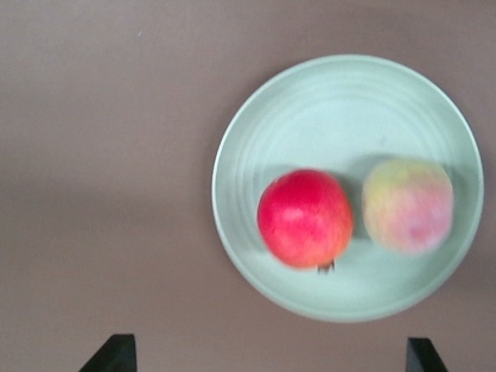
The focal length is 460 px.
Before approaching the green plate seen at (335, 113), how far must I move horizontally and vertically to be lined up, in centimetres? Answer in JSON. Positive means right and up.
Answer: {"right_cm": 3.8, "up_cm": 8.9}
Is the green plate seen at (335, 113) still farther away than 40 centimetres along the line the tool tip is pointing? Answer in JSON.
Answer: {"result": false}
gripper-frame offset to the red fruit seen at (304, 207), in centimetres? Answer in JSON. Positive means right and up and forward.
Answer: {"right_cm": 1.1, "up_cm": 2.1, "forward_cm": 17.1}
